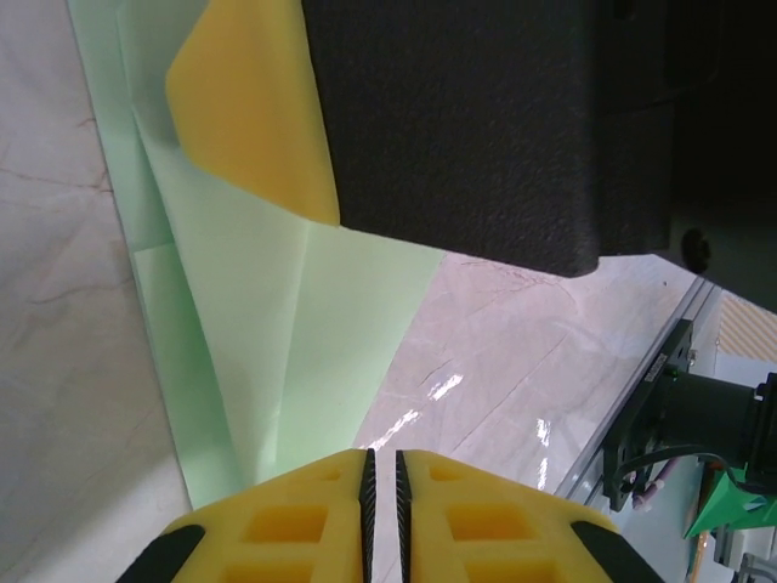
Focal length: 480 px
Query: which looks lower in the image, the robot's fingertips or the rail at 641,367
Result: The robot's fingertips are lower in the image.
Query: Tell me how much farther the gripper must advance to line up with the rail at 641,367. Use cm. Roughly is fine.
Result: About 24 centimeters along the axis.
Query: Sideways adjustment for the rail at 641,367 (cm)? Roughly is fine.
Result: Looks like 20 centimeters right.
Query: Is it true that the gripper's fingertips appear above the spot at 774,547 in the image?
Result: Yes.
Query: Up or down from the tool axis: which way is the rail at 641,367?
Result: The gripper should go down.
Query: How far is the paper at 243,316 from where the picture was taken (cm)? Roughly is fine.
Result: 11 centimeters, roughly.
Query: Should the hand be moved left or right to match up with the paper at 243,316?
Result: The answer is left.
